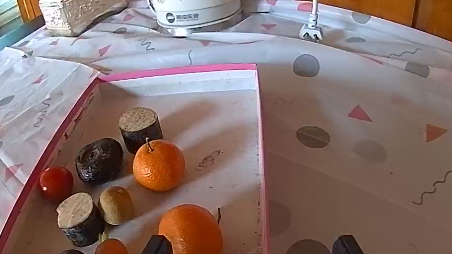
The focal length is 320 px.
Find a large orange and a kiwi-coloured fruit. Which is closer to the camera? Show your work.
Large orange: pixel (192, 238), depth ~ 16.9 cm
Kiwi-coloured fruit: pixel (116, 204), depth ~ 20.5 cm
Compare the depths: 16.9 < 20.5
Answer: large orange
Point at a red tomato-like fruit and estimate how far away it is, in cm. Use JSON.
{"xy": [56, 182], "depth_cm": 22.0}
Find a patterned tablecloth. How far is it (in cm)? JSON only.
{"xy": [441, 156], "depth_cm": 26.6}
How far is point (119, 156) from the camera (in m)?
0.245
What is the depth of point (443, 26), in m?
0.393
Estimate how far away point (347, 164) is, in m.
0.258
